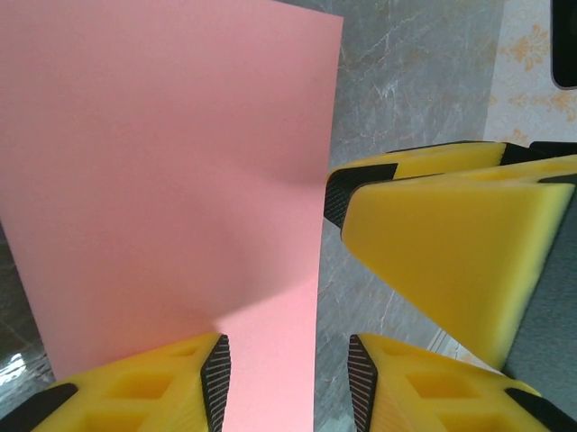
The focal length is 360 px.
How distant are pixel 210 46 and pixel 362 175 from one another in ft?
0.19

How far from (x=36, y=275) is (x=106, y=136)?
0.04 m

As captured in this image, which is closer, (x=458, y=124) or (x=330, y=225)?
(x=330, y=225)

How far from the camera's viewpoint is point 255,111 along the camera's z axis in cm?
9.8

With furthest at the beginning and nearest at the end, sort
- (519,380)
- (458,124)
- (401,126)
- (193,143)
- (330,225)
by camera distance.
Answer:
(458,124)
(401,126)
(330,225)
(193,143)
(519,380)

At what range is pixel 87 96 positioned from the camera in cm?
7.6

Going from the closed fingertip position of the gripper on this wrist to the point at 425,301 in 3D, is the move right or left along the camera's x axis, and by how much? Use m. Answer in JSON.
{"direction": "right", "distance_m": 0.027}

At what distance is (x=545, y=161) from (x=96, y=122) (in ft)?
0.34

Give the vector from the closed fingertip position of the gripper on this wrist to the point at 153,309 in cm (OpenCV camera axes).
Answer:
(-3.6, -1.0, 0.1)

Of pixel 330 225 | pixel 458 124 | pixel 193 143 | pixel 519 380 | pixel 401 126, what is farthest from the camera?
pixel 458 124

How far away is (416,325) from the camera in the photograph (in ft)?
1.36

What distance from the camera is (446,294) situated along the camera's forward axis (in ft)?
0.22

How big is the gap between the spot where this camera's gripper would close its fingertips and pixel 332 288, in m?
0.13

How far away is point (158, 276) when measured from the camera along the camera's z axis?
93 millimetres

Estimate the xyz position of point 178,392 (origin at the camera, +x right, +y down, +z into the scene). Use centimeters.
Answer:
(-1.8, 3.1, 6.1)

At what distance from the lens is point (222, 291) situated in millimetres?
106

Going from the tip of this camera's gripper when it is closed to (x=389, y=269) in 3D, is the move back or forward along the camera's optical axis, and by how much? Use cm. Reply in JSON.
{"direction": "back", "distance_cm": 1.9}

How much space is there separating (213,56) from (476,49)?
405 millimetres

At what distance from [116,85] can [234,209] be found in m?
0.04

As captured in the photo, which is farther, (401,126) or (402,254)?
(401,126)

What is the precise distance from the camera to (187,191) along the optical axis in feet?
0.30

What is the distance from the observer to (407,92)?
256 mm

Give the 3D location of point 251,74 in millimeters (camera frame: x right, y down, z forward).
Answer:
(-9, -38, 95)

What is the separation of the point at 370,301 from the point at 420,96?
6.58 inches

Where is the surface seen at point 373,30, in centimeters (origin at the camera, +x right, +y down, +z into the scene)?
(5.1, -10.6, 20.0)

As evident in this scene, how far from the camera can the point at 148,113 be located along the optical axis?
0.272 ft

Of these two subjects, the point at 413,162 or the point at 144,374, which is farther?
the point at 413,162
